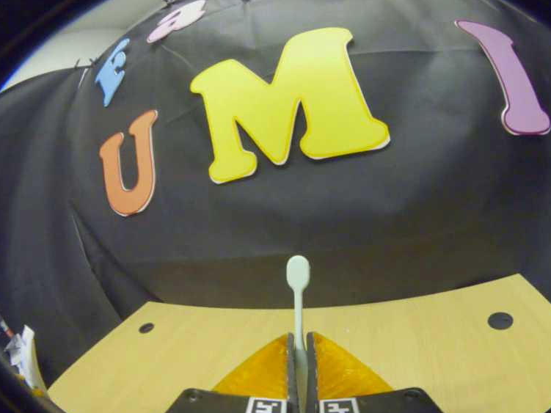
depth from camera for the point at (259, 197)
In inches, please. 17.7 inches
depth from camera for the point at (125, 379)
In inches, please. 11.5 inches
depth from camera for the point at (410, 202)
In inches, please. 14.0 inches
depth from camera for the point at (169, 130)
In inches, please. 20.4 inches
